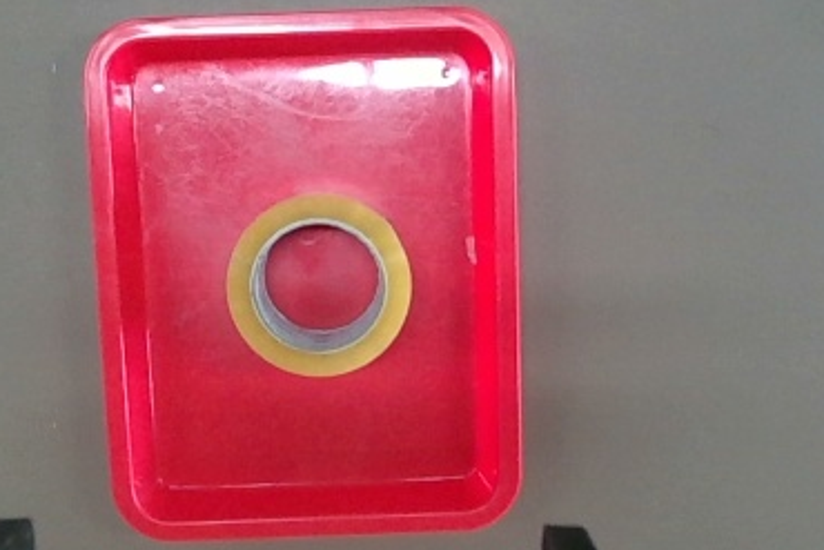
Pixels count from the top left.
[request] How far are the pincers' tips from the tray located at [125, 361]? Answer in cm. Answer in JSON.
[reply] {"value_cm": 41.8}
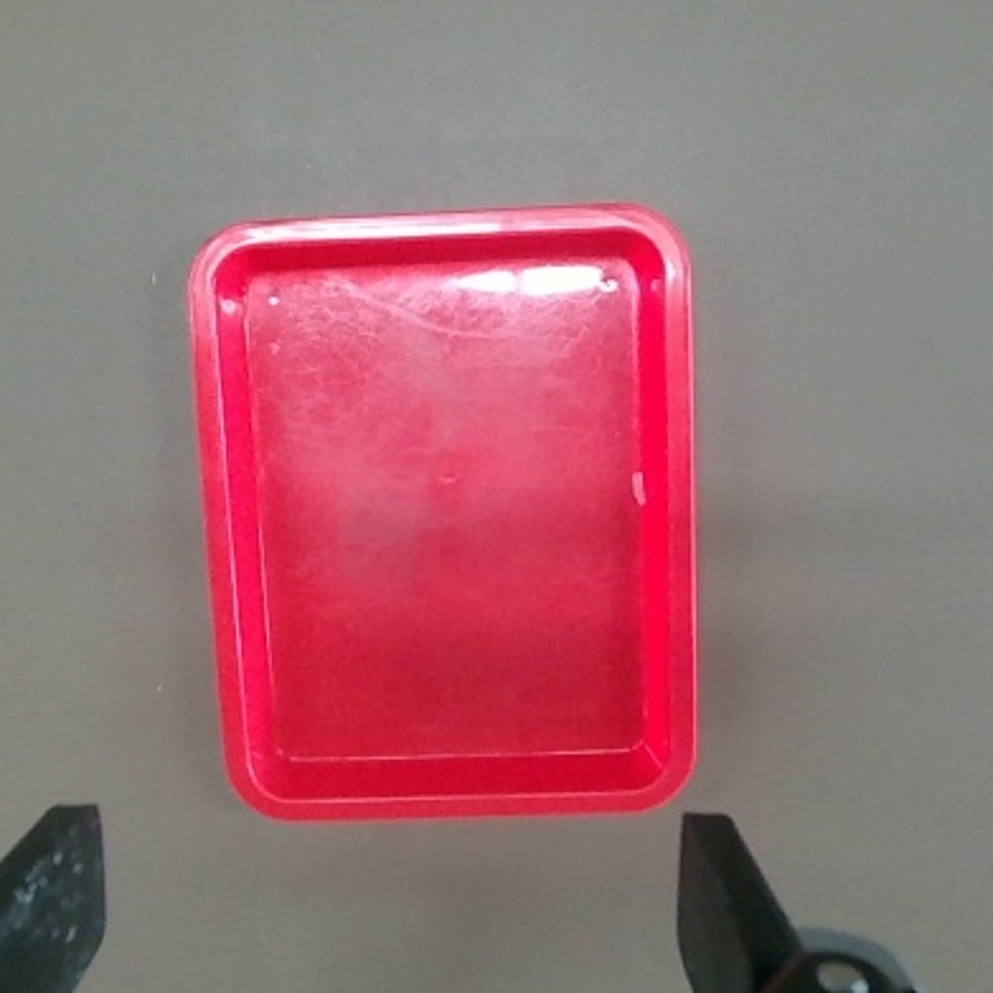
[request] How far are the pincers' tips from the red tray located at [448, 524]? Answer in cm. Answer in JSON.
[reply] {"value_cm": 40.3}
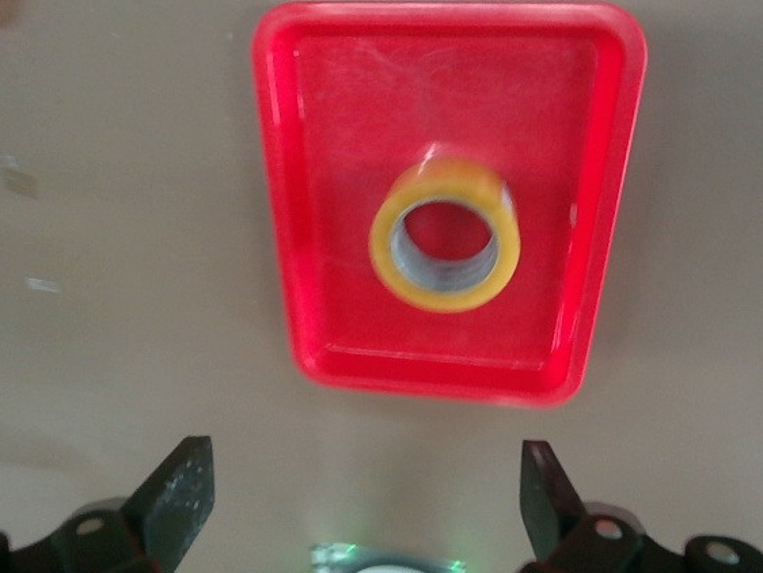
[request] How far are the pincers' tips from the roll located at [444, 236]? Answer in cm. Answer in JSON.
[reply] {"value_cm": 29.9}
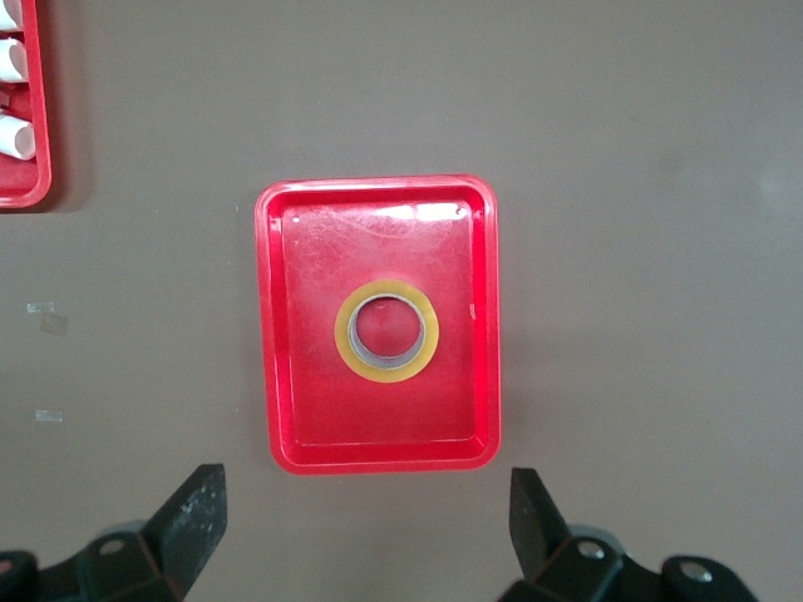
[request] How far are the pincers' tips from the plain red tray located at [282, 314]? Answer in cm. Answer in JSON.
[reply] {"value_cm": 42.5}
